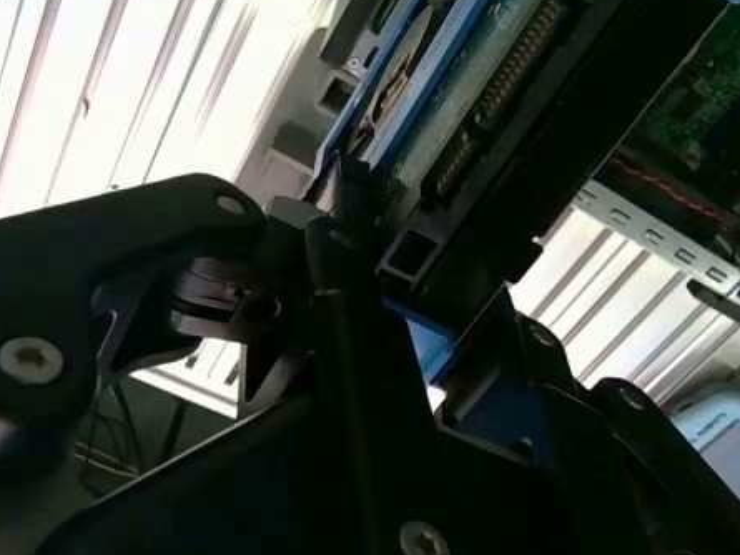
[request] How much deeper does pixel 411,117 sit in the image than pixel 574,396?
Options: 7.0 cm | 3.4 cm | 14.7 cm
[reply] 3.4 cm
[request] What's the range from the camera to pixel 108,462?
Options: 98.1 cm | 28.0 cm | 183.8 cm | 52.4 cm
[reply] 183.8 cm
[request] Pixel 411,117 is how far from pixel 108,462?
Options: 463.7 cm | 192.8 cm | 299.0 cm
[reply] 192.8 cm
[request] Quick sanity check: pixel 667,474 more than 20 cm out from the camera?
Options: Yes | No
[reply] No
